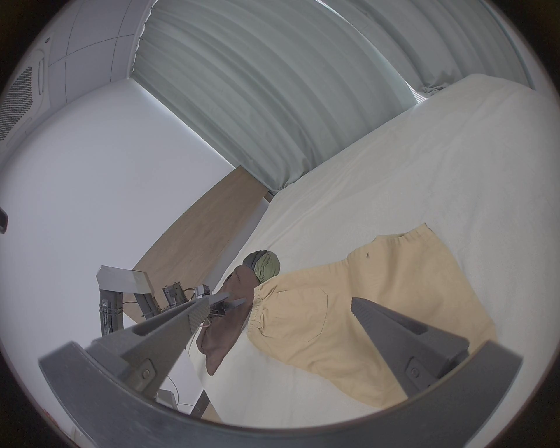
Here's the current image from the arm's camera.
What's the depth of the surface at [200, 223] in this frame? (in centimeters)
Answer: The surface at [200, 223] sits about 102.4 cm away.
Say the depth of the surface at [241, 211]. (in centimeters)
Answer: It's 126.8 cm away.
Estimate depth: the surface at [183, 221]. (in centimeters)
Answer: Approximately 95.1 cm.
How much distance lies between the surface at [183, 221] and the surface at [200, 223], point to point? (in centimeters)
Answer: Around 12.9 cm, point to point.
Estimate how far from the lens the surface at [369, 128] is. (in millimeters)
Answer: I'd say 842 mm.
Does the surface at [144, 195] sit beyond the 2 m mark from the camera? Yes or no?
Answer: No
